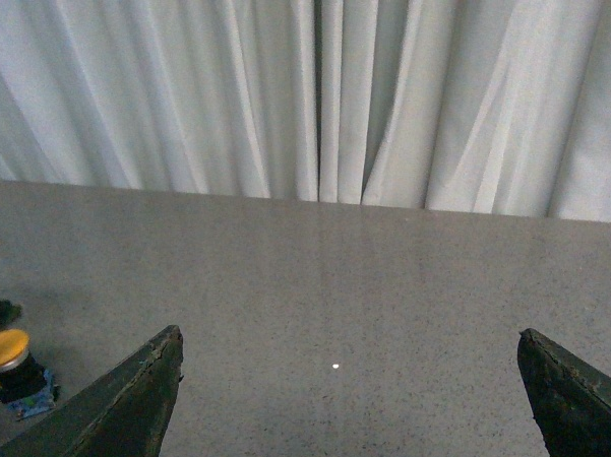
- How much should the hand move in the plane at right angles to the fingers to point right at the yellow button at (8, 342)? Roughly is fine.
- left by 26 centimeters, down by 16 centimeters
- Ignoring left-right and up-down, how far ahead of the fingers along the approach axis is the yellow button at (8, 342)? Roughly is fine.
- 17 centimeters
